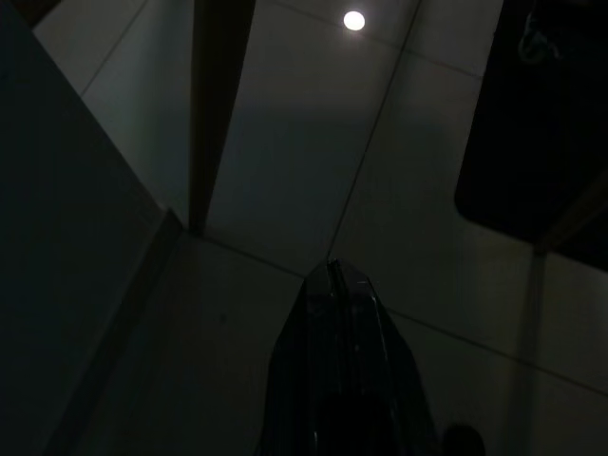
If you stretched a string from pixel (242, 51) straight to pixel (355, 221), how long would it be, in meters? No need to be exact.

0.49 meters

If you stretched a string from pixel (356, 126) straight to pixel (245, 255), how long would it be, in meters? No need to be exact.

0.39 meters

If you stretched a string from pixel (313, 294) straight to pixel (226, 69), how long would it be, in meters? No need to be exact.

0.33 meters

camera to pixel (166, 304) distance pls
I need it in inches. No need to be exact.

28 inches

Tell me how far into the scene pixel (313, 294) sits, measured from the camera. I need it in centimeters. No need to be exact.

9 centimeters

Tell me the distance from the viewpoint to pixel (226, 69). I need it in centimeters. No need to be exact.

37 centimeters

